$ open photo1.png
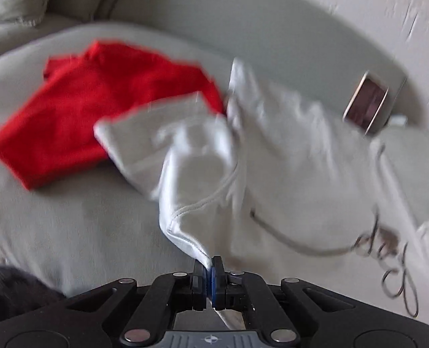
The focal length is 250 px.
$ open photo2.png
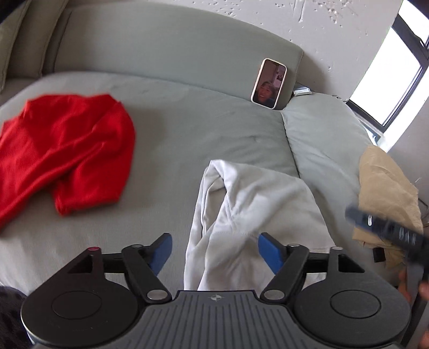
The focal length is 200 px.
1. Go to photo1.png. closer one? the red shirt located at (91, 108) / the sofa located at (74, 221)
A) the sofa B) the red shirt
A
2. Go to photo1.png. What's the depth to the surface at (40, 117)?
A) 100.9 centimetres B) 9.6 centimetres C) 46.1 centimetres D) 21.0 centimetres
D
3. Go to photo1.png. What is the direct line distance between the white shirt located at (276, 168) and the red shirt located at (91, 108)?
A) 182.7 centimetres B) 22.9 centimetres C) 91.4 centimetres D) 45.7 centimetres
B
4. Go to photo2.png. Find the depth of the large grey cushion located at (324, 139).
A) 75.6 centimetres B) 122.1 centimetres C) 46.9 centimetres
C
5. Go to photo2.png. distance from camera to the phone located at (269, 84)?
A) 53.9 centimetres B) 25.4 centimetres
A
